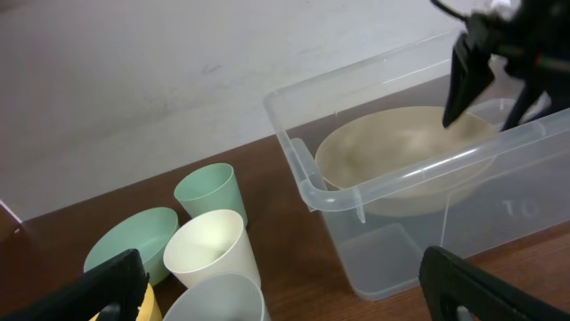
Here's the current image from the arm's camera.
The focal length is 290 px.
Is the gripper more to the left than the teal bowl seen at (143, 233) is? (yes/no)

No

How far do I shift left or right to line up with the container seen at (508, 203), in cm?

From here, 18 cm right.

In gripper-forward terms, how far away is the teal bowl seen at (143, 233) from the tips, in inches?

Looks like 10 in.

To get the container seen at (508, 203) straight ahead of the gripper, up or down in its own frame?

It's down in the gripper's frame.

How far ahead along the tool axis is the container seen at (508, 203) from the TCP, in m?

0.12 m.

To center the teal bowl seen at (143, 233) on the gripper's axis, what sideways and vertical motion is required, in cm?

Go 20 cm left and 20 cm down.

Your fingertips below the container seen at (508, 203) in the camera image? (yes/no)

Yes.

